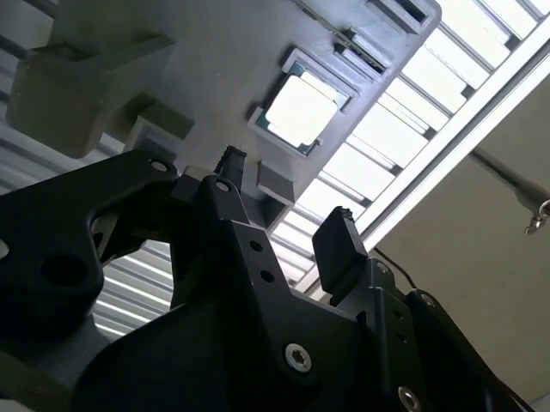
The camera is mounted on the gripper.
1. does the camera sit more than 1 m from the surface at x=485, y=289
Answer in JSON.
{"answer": true}
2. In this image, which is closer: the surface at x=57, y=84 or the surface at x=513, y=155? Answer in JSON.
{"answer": "surface at x=57, y=84"}
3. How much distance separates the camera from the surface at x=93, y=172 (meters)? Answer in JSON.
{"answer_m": 0.088}
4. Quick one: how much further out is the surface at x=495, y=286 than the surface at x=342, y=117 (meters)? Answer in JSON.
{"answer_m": 1.266}
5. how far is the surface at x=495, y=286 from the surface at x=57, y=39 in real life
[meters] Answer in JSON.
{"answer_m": 1.799}
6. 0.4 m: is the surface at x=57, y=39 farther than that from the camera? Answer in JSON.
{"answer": false}
